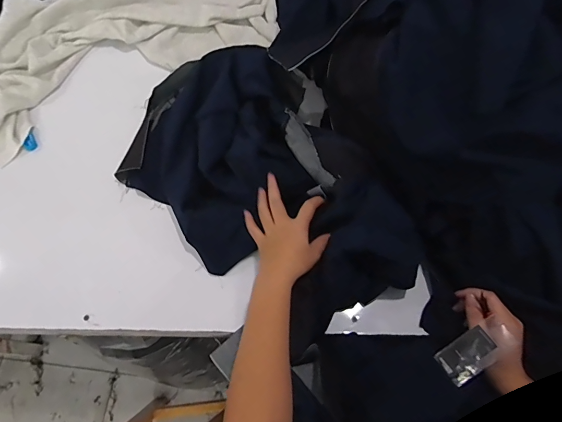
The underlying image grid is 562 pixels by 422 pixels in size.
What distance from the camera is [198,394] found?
1118 millimetres

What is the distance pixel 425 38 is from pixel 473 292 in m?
0.330

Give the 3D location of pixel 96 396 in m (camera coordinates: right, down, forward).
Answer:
(-0.568, 0.569, 1.138)

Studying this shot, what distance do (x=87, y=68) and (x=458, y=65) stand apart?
671 mm

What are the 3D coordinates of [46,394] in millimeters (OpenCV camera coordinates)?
(-722, 565, 1140)

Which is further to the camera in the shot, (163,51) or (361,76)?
(163,51)

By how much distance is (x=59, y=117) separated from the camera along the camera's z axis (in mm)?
686

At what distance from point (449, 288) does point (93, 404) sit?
1.118m

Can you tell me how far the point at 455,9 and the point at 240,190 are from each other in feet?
1.190

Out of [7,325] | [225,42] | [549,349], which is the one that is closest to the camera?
[549,349]

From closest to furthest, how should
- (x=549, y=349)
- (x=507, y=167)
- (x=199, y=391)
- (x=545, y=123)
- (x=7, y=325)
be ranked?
(x=545, y=123) → (x=507, y=167) → (x=549, y=349) → (x=7, y=325) → (x=199, y=391)

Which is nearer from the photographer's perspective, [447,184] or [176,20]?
[447,184]

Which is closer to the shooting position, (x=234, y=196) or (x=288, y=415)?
(x=288, y=415)

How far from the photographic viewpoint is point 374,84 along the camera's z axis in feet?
1.719

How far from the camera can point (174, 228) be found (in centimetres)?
60.5

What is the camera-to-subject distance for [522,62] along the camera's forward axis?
37.7cm

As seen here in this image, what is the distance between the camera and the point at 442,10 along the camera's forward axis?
43.7cm

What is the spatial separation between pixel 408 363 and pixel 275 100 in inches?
16.99

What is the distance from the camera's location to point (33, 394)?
114.4cm

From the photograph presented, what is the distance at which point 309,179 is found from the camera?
587mm

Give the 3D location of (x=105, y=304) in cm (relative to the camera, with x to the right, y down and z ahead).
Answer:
(-26.5, 14.1, 55.8)

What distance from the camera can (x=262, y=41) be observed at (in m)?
0.724

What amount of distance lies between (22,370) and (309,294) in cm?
112.5
